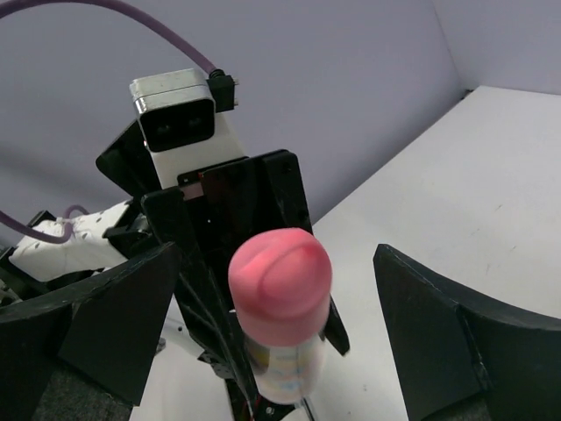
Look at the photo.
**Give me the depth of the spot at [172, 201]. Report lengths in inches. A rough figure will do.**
8in

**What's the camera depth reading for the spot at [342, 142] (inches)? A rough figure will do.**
32in

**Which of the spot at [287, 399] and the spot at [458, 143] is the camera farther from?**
the spot at [458, 143]

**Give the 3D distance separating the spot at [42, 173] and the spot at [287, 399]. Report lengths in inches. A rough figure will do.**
26in

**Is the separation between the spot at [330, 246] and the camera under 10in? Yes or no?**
no

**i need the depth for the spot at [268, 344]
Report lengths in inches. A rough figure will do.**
6in

